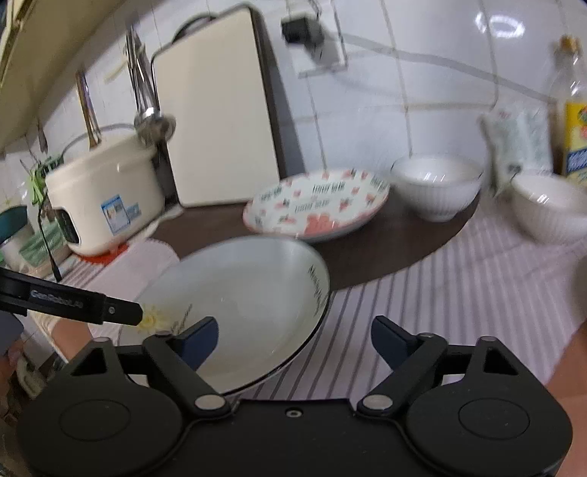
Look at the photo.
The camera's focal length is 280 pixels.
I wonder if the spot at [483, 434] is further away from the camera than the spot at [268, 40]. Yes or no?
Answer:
no
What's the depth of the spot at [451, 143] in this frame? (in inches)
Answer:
around 15 in
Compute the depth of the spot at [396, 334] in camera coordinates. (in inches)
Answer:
around 4 in
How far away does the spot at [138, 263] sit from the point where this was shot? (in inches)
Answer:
around 16 in
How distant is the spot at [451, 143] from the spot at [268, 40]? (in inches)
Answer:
around 14 in
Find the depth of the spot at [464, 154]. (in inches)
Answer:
around 15 in
